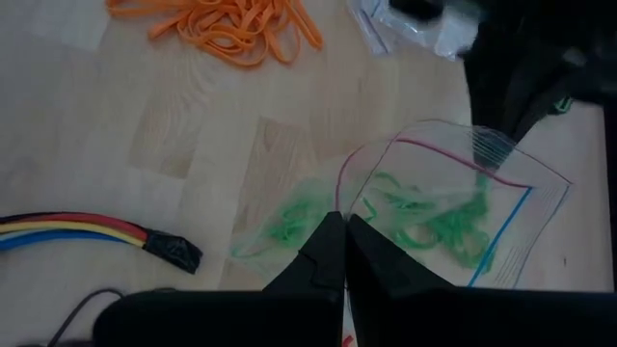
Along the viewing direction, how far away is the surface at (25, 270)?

19.5 centimeters

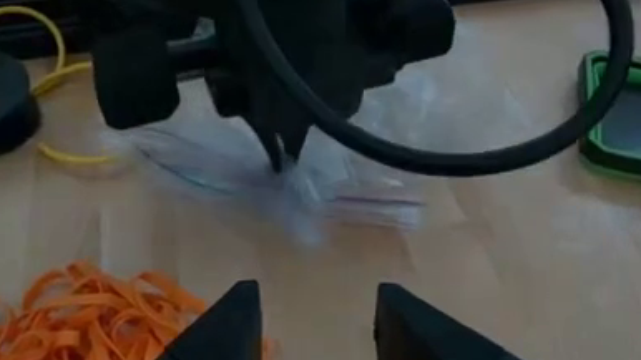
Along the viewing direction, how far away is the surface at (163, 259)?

29.7 centimeters

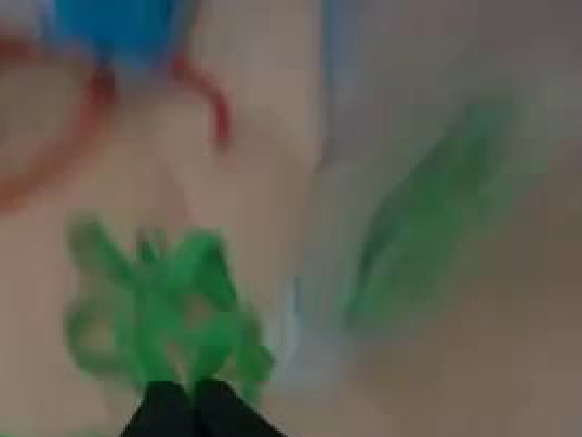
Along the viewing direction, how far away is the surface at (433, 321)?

21.6 centimeters

